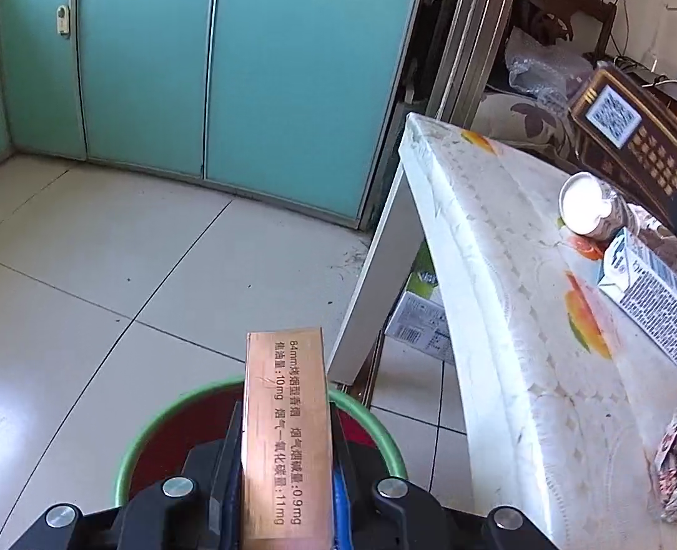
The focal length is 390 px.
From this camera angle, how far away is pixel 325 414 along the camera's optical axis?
0.092m

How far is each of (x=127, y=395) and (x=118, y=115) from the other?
2.543 feet

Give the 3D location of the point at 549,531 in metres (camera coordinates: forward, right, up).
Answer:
(0.097, 0.079, -0.085)

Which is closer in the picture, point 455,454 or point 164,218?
point 455,454

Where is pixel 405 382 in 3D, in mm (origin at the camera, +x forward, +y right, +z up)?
(692, 129, -197)

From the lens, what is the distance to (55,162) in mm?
988

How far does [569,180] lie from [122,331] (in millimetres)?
708

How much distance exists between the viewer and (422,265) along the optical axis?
756mm

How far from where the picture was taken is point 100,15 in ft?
2.202

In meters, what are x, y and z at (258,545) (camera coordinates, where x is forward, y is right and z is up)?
(0.068, -0.016, -0.060)

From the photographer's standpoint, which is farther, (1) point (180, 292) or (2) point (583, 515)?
(1) point (180, 292)

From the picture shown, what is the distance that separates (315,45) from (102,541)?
2.769 feet

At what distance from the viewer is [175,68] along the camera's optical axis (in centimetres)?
76.9

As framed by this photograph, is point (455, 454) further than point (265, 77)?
No

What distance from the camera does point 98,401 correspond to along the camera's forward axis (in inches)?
19.98

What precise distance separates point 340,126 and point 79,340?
2.275 feet

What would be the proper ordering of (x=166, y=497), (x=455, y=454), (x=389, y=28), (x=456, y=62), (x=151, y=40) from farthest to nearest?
(x=151, y=40), (x=389, y=28), (x=455, y=454), (x=456, y=62), (x=166, y=497)

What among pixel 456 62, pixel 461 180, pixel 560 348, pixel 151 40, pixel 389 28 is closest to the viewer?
pixel 560 348

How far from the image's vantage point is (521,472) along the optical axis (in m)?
0.123

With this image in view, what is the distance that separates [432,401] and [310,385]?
2.093 ft

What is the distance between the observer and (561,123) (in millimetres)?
651

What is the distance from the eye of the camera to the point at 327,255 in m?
0.908

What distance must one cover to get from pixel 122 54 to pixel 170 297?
2.151 ft
